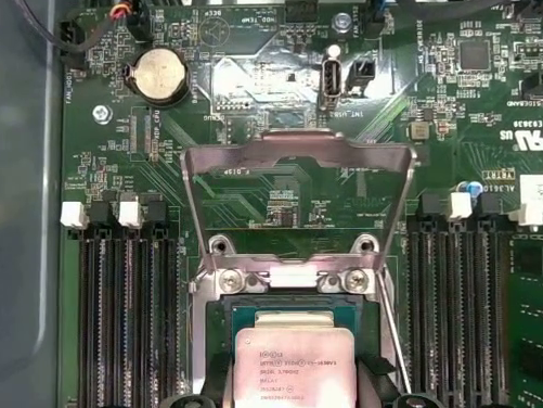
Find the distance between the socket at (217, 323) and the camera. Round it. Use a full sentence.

The socket at (217, 323) has a depth from the camera of 16 cm.

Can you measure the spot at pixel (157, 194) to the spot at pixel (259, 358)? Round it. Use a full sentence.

Measured in 3D, the distance from the spot at pixel (157, 194) to the spot at pixel (259, 358) is 7 cm.

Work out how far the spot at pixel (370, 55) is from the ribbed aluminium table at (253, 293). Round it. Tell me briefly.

This photo doesn't show any ribbed aluminium table.

